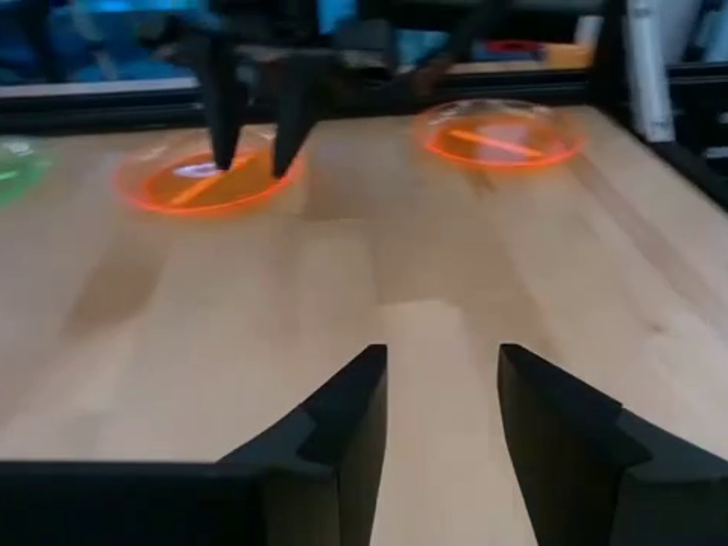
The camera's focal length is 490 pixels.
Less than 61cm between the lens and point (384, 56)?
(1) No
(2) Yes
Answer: (2) Yes
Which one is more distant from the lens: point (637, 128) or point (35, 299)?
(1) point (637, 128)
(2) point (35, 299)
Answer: (1) point (637, 128)
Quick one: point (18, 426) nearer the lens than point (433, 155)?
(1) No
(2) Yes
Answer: (2) Yes
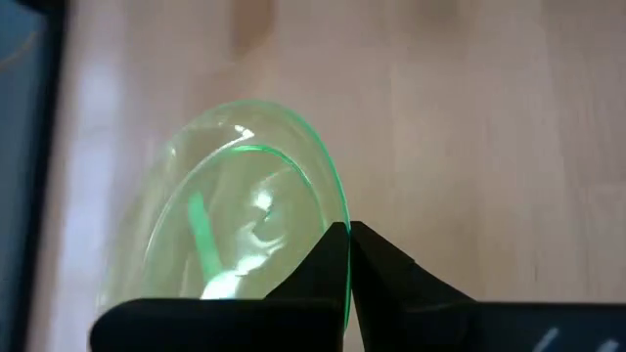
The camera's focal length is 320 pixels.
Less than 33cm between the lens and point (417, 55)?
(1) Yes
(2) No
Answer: (1) Yes
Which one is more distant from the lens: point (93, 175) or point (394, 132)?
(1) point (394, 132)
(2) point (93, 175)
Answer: (2) point (93, 175)
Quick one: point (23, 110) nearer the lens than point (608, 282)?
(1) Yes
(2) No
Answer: (2) No
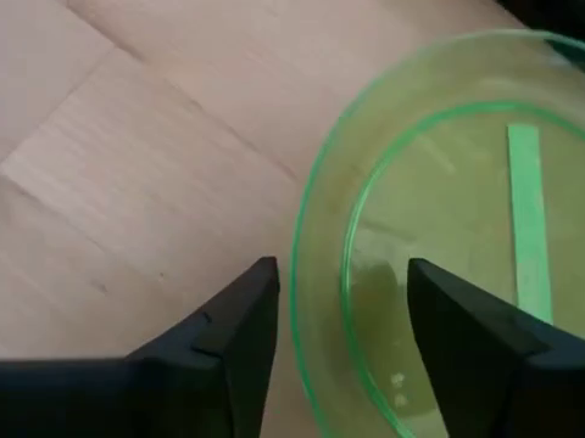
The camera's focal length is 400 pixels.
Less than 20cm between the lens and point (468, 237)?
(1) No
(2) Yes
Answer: (2) Yes
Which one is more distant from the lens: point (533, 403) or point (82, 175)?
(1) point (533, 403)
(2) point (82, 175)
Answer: (2) point (82, 175)
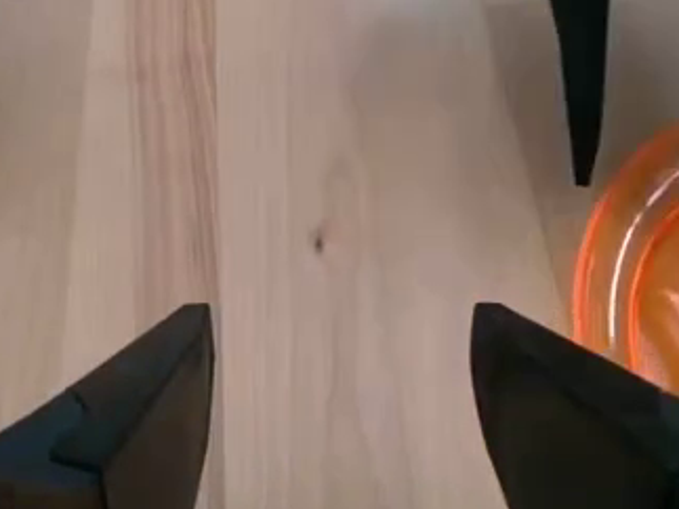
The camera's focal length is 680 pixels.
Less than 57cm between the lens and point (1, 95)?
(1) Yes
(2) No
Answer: (1) Yes
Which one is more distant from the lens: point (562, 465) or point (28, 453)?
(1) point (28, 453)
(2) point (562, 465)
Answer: (2) point (562, 465)
